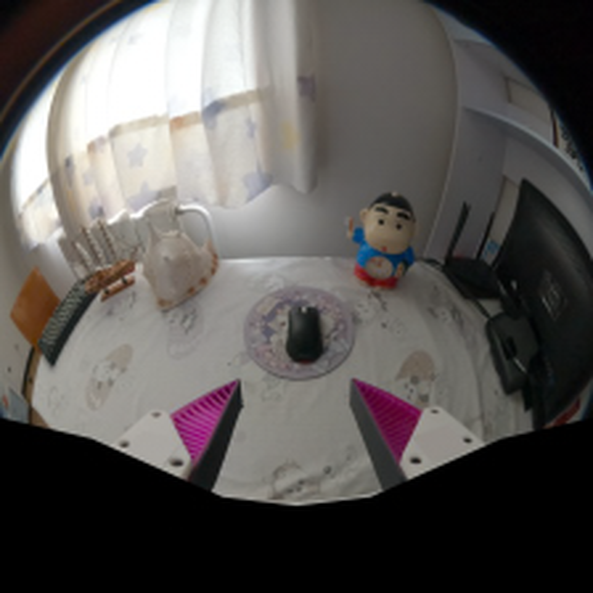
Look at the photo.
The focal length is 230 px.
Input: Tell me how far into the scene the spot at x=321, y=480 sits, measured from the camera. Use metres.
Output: 0.268 metres.
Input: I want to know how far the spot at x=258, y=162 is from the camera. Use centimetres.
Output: 57.7 centimetres.
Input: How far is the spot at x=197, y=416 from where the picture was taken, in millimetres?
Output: 99 millimetres.
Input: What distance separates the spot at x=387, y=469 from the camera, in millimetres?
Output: 67 millimetres.
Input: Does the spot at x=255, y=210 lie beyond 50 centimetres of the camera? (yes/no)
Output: Yes.
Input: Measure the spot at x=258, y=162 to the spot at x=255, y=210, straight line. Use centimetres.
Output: 20.9 centimetres.
